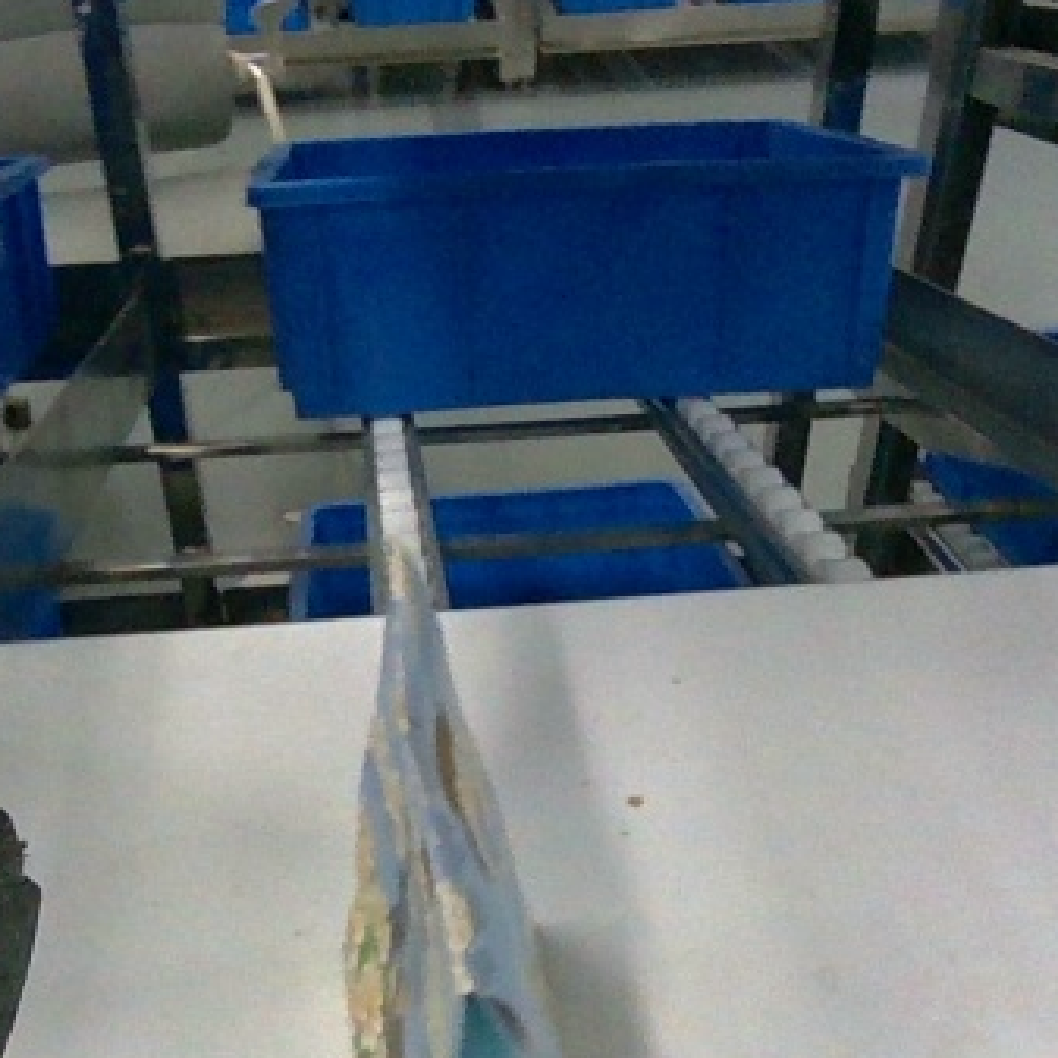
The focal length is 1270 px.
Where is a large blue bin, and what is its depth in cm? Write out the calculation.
Pixel: (387, 293)
Opposite edges: (266, 282), (890, 248)
Apparent span = √((890 − 266)² + (282 − 248)²) = 625 px
Actual span ≈ 44.9 cm
Distance from the camera = focal length × actual span ÷ apparent span = 1270 × 44.9 ÷ 625 = 91.2 cm
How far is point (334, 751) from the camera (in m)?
0.456
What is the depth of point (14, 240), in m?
1.041
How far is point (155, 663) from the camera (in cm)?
49.8
